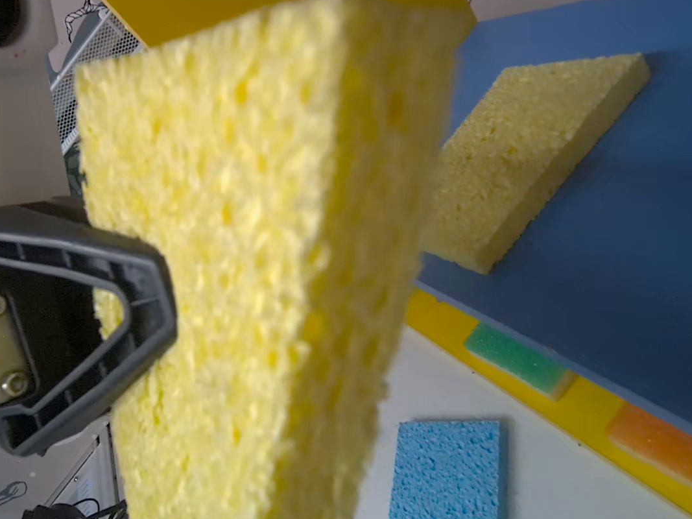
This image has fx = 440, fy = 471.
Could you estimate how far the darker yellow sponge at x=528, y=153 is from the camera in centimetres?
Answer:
25.7 centimeters
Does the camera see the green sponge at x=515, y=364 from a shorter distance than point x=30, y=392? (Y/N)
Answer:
N
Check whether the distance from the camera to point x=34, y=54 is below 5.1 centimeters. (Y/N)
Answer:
N
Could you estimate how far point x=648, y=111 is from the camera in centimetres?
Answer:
25.1 centimeters
